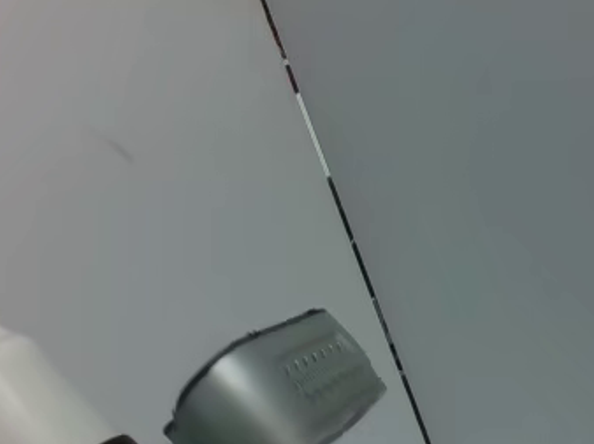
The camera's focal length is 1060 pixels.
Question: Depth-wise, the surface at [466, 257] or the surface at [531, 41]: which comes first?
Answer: The surface at [531, 41] is closest.

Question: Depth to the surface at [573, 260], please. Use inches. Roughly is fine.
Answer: I'd say 28 inches.

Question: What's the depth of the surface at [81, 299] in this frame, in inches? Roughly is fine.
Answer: 35 inches.

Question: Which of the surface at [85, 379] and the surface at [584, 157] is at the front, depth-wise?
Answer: The surface at [584, 157] is in front.

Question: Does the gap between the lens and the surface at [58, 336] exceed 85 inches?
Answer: No.

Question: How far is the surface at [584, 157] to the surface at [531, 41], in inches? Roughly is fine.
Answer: That's roughly 3 inches.

